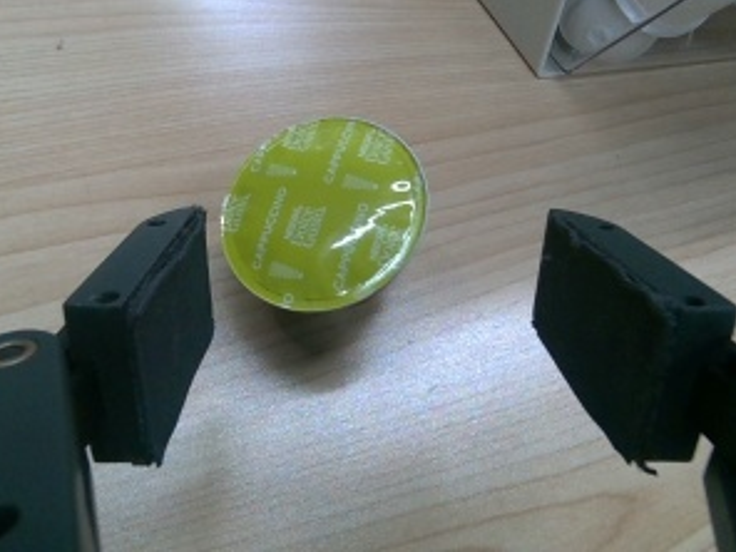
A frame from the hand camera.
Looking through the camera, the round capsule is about 0.13 m away.
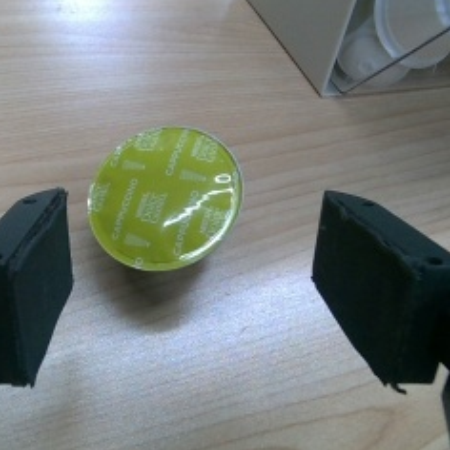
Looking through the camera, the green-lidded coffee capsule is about 0.13 m away.
